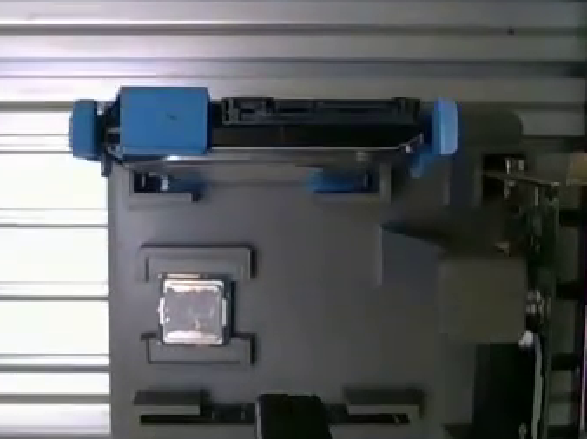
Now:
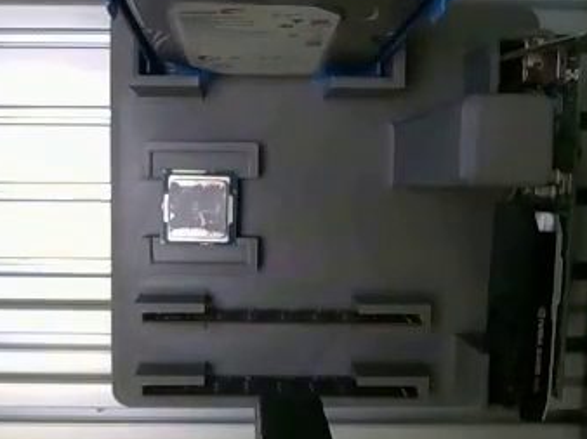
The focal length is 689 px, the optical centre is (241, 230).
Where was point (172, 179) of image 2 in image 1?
[168, 284]
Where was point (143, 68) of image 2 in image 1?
[138, 185]
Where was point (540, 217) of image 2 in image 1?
[521, 338]
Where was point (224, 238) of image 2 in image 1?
[219, 340]
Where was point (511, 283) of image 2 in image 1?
[494, 393]
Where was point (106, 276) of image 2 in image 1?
[105, 370]
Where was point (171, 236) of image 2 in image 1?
[166, 338]
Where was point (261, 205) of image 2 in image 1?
[254, 305]
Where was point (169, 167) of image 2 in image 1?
[164, 271]
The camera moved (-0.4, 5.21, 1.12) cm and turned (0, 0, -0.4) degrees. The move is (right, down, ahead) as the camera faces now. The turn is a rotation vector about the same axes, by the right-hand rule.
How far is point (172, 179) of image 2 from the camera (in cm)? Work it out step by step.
Same point in image 1: (168, 284)
Lens distortion: small
Without the rotation = (168, 284) rotated by (0, 0, 0.4) degrees = (168, 283)
Shift in y = 283 − 179 = 104 px
Pixels from centre = 283 − 230 = 53 px
Depth = (focal length × move down − pixels from centre × move ahead) ÷ shift = (689 × 5.21 − 53 × 1.12) ÷ 104 = (3589.69 − 59.36) ÷ 104 = 3530.33 ÷ 104 = 33.9 cm
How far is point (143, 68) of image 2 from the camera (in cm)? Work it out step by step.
Same point in image 1: (138, 185)
Lens distortion: small
Without the rotation = (138, 185) rotated by (0, 0, 0.4) degrees = (138, 184)
Shift in y = 184 − 68 = 116 px
Pixels from centre = 184 − 230 = -46 px
Depth = (focal length × move down − pixels from centre × move ahead) ÷ shift = (689 × 5.21 − (-46) × 1.12) ÷ 116 = (3589.69 − (-51.52)) ÷ 116 = 3641.21 ÷ 116 = 31.4 cm
